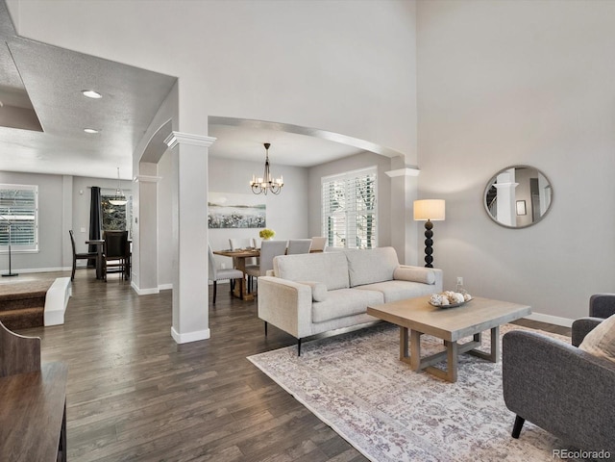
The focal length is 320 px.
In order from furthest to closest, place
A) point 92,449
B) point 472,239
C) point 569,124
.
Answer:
point 472,239 > point 569,124 > point 92,449

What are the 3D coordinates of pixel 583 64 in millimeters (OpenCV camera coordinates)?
(3047, -1828, 3529)

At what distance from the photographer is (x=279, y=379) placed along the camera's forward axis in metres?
2.44

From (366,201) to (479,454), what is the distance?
5.67 m

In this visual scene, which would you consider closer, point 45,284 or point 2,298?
point 2,298

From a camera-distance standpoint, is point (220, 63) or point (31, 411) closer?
point (31, 411)

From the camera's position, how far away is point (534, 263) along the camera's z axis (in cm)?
390

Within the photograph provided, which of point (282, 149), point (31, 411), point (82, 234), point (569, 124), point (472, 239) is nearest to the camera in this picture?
point (31, 411)

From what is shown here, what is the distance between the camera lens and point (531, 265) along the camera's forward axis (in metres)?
3.93

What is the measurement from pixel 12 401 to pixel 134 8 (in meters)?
3.27

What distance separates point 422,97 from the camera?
17.0ft

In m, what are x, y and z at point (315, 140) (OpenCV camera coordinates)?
(0.15, -1.69, 5.95)

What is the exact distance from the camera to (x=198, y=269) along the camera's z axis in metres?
3.29

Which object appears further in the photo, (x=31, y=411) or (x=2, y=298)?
(x=2, y=298)

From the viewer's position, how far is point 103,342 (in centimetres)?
329

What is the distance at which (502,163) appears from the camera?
4.21 metres

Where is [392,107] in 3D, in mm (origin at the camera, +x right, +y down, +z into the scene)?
(1307, -1898, 4918)

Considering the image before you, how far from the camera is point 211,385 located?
2365 millimetres

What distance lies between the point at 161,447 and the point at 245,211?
6095mm

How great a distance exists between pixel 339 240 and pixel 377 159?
2.11 metres

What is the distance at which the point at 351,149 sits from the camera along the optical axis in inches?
262

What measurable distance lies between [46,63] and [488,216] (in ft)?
17.1

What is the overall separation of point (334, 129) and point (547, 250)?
296 cm
